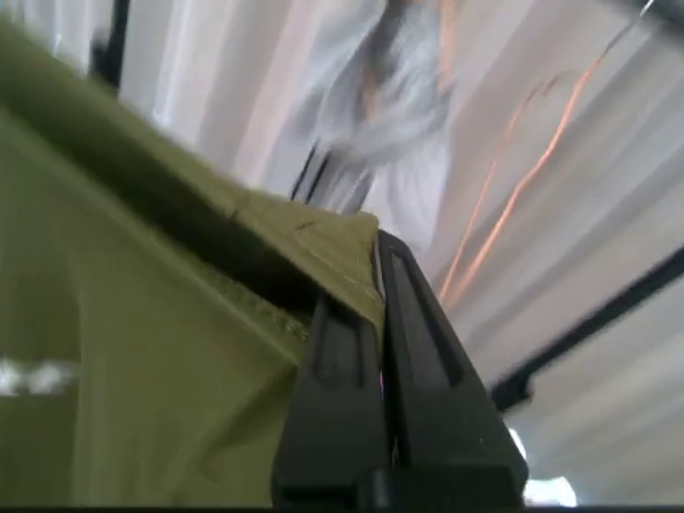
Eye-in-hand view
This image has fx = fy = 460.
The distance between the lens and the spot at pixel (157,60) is 4.9 ft.
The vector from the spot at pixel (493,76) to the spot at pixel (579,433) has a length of 3.1 ft.
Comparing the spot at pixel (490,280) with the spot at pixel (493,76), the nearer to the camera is the spot at pixel (493,76).
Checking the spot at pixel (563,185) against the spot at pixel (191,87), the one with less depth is the spot at pixel (563,185).
